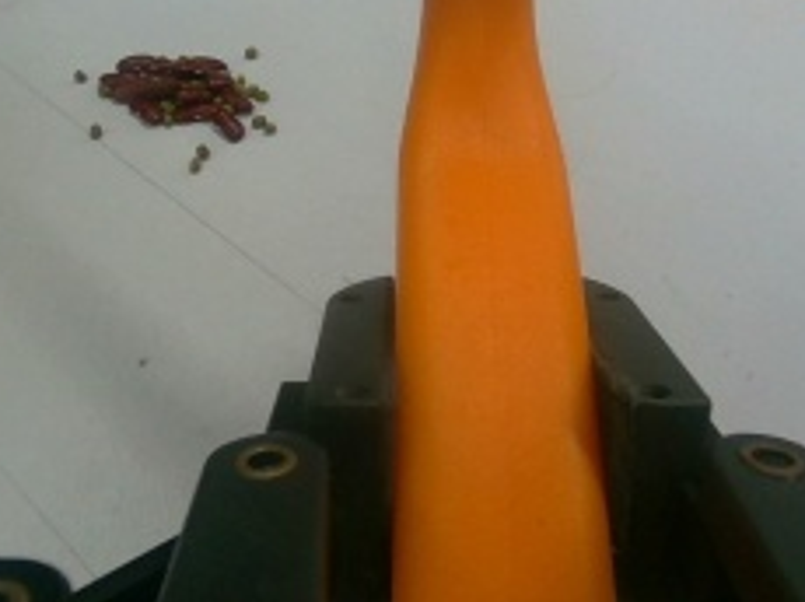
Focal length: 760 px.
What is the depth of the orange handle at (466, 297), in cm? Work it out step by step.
Actual size ≈ 2.3 cm
Opposite edges: (397, 297), (586, 297)
Size in the image = 586 - 397 = 189 px
Distance from the camera = focal length * actual size / size in the image = 760 * 2.3 / 189 = 9.2 cm
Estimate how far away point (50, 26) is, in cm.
31.7
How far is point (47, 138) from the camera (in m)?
0.274
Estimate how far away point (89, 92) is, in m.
0.291
